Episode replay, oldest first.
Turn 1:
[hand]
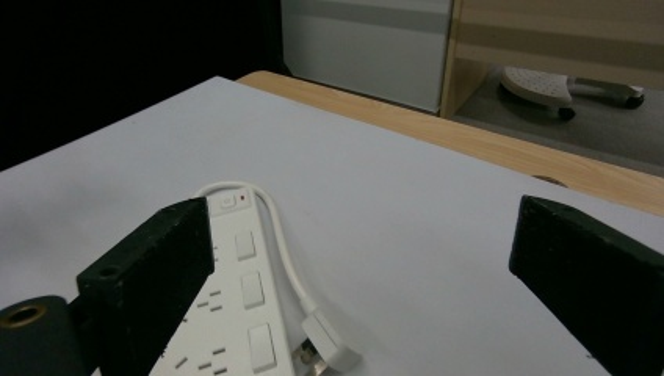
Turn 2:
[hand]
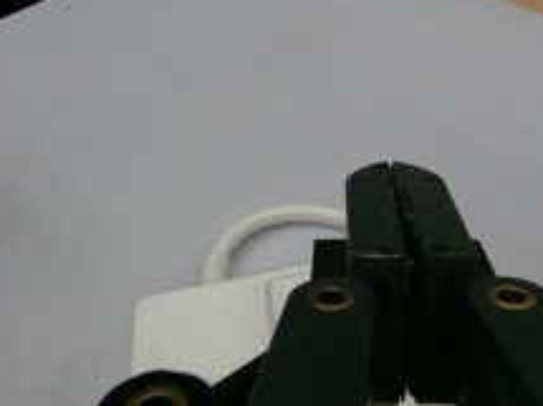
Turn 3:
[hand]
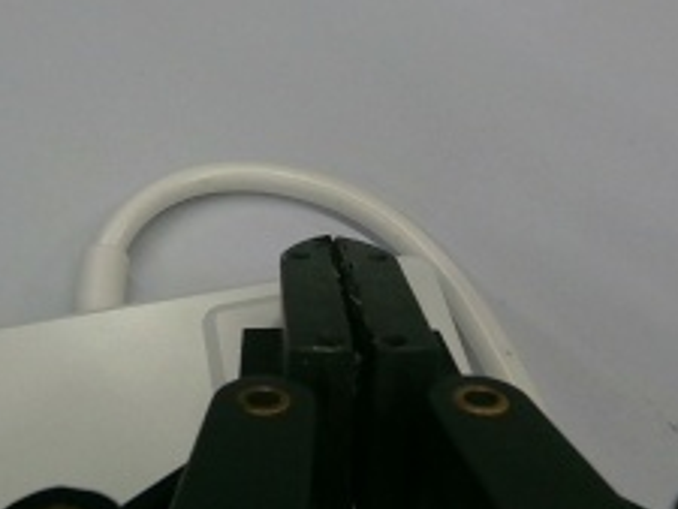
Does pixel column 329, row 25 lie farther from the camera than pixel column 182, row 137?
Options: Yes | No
Yes
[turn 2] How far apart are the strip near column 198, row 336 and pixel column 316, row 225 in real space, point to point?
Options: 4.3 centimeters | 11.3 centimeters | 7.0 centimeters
7.0 centimeters
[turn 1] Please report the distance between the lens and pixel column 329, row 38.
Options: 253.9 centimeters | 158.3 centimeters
158.3 centimeters
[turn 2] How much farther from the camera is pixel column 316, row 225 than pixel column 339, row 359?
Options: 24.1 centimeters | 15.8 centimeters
15.8 centimeters
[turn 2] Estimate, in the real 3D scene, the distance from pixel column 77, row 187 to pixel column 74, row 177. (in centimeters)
0.7 centimeters.
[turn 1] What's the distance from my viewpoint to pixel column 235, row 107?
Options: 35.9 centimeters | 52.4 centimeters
52.4 centimeters
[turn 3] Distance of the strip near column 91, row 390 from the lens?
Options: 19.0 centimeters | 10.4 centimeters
10.4 centimeters
